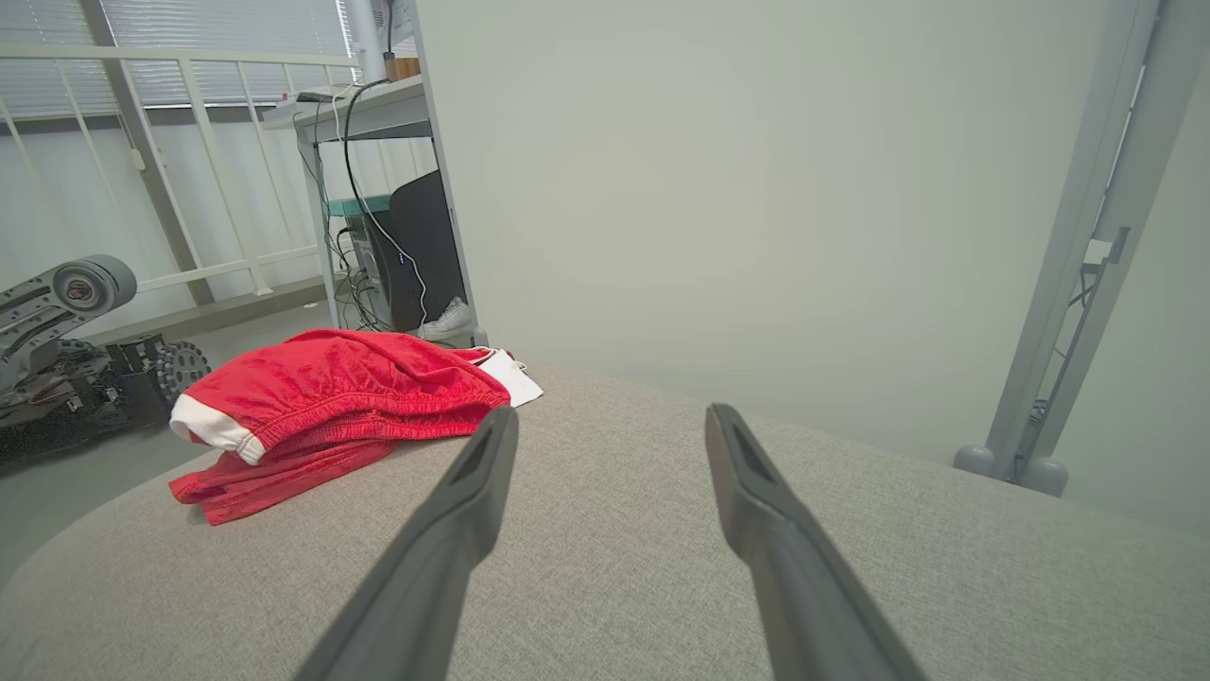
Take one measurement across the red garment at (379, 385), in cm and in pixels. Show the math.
True size: about 25.5 cm
Endpoints: (214, 446), (477, 350)
Size in the image = sqrt((477 - 214)^2 + (446 - 350)^2) = 280 px
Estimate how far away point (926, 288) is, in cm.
53.5
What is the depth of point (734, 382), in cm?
74.6
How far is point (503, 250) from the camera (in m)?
0.965
